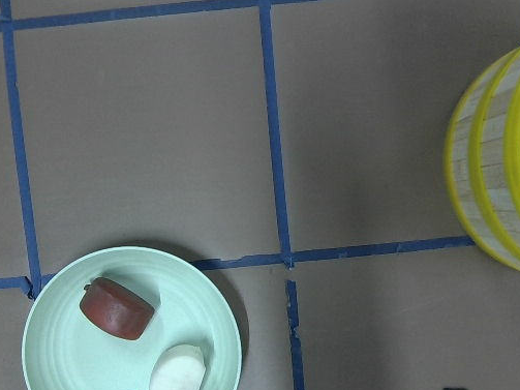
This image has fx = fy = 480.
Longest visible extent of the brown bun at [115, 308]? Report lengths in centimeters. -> 6
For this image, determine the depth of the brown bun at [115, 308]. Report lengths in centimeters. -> 42
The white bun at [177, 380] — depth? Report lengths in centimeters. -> 42
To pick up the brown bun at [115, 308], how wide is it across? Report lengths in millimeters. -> 39
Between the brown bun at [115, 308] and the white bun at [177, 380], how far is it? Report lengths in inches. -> 3
